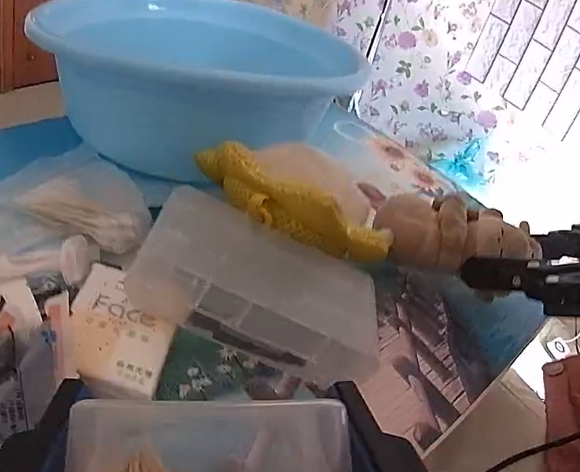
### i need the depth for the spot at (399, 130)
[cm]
160.0 cm

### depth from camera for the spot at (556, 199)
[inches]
51.2 in

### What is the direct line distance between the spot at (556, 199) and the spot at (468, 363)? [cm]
127.3 cm

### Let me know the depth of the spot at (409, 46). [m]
1.469 m

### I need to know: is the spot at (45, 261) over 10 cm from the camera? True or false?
true

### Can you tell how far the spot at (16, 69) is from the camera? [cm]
145.8 cm

